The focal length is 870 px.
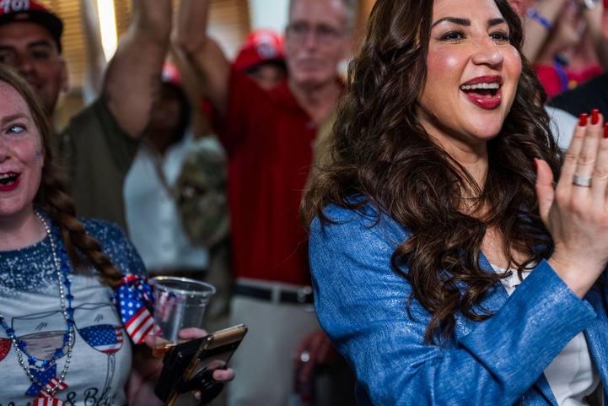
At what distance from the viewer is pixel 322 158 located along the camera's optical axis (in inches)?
64.4

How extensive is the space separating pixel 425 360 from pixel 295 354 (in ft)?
5.56

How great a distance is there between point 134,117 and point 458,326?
159 cm

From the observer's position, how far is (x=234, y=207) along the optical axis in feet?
10.1

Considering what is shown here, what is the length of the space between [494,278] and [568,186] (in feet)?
0.81

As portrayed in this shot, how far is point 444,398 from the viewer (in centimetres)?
121

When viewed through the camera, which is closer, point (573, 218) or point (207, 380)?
point (573, 218)

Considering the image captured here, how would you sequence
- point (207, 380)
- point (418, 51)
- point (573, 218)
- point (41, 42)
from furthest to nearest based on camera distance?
point (41, 42)
point (207, 380)
point (418, 51)
point (573, 218)

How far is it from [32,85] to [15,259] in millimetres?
836

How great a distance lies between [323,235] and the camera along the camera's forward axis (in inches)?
56.0

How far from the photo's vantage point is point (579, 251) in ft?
3.91

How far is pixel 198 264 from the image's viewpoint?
4.00m

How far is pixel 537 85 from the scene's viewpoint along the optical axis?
1.74m

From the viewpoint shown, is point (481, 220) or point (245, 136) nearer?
point (481, 220)

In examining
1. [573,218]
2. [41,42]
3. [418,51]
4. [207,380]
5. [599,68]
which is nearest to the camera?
[573,218]

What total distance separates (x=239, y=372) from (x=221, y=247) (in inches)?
35.0

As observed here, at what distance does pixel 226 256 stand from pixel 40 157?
1900 millimetres

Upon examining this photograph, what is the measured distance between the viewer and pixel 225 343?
1.77 metres

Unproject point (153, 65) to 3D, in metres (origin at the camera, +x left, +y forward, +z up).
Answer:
(0.46, 2.69, 0.42)

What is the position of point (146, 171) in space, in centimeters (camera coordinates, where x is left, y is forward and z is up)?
(74, 416, 15)

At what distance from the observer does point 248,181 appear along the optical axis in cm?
301

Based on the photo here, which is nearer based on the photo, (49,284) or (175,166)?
(49,284)

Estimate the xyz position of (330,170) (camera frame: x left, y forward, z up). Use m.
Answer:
(-0.05, 1.52, 0.06)
